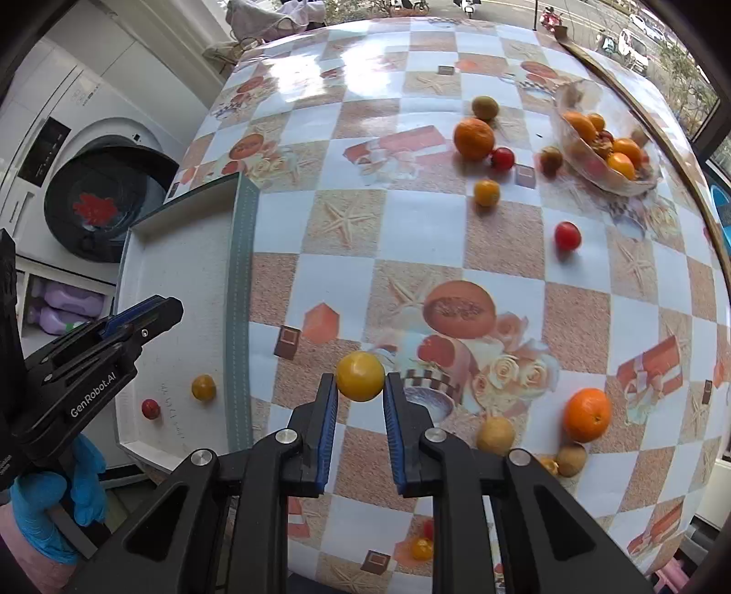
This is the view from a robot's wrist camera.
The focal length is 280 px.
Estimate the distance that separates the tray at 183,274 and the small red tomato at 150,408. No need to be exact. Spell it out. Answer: One hundred fifty-three millimetres.
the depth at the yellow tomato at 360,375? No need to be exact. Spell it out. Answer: One hundred nine millimetres.
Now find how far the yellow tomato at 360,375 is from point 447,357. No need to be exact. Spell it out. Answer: One hundred millimetres.
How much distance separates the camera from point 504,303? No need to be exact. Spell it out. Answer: One hundred eighty-three millimetres.
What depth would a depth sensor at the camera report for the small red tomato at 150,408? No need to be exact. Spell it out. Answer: Two hundred twenty-nine millimetres.
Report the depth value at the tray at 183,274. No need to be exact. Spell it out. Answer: Two hundred sixty-five millimetres.
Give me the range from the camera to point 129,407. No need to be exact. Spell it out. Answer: Two hundred fifty-five millimetres.
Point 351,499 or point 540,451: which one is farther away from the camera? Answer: Point 351,499.
